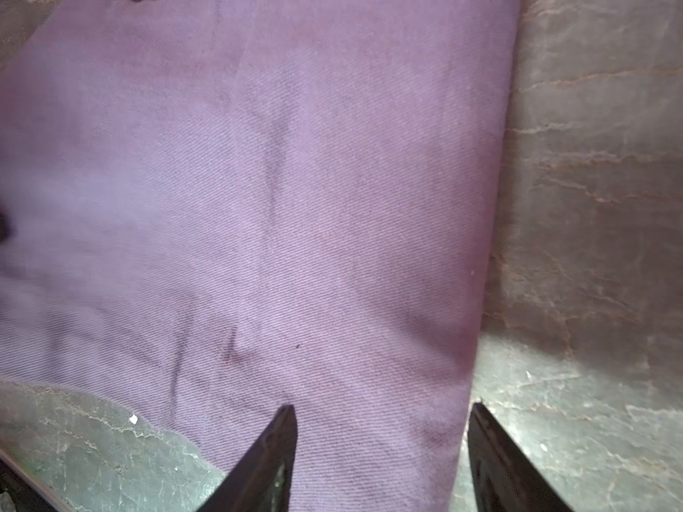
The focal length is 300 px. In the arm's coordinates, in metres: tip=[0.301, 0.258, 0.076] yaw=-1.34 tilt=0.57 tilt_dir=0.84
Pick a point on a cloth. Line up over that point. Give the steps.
Cloth: pixel (235, 165)
Spot straight below the gripper: (417, 369)
Error right in the picture ≈ -0.094 m
Error up in the picture ≈ 0.096 m
Picture right, in the arm's axes = (cos(yaw), sin(yaw)) = (cos(-1.34), sin(-1.34)) = (0.229, -0.973)
Picture up, in the arm's axes = (-sin(yaw), cos(yaw)) = (0.973, 0.229)
Move = error right × picture right + error up × picture up = -0.094 × (0.229, -0.973) + 0.096 × (0.973, 0.229) = (0.072, 0.113) m
New position = tip + move = (0.301, 0.258) + (0.072, 0.113) = (0.373, 0.371) m
Distance to move = √(0.072² + 0.113²) = 0.134 m
Lined up already (within 0.02 m)? 0.134 ≥ 0.02, so no
